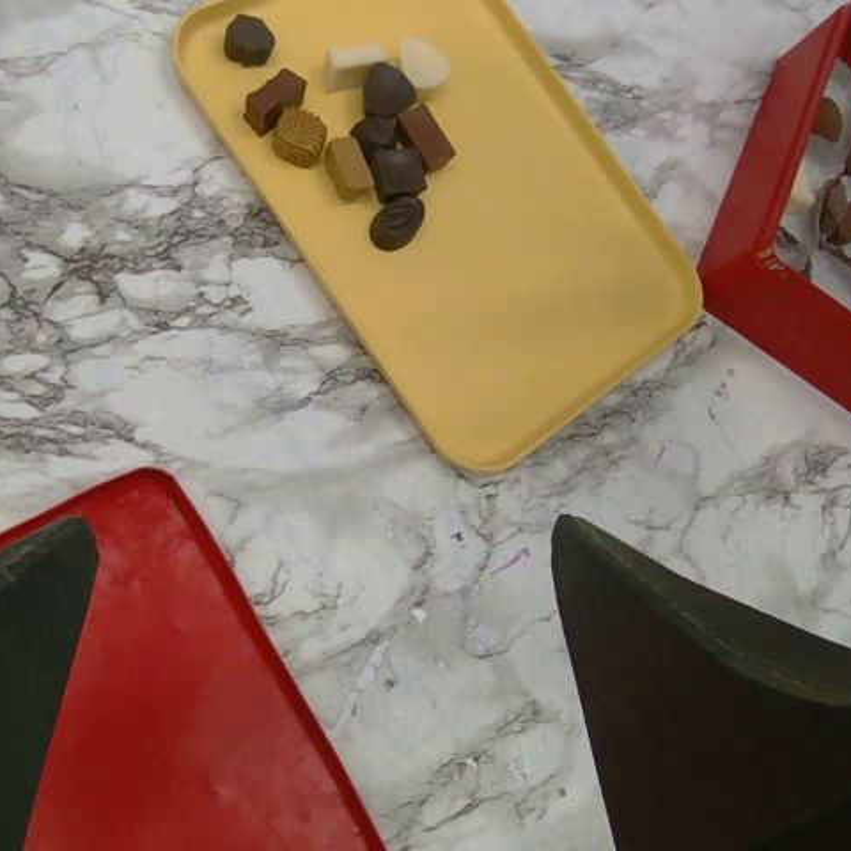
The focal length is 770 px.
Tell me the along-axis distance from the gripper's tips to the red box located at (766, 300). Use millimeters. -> Around 279mm forward.
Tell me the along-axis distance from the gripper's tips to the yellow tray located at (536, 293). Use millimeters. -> Around 277mm forward.
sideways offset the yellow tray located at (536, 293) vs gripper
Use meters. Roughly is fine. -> About 0.12m to the right, I think.
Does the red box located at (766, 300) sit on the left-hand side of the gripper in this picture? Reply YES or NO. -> NO
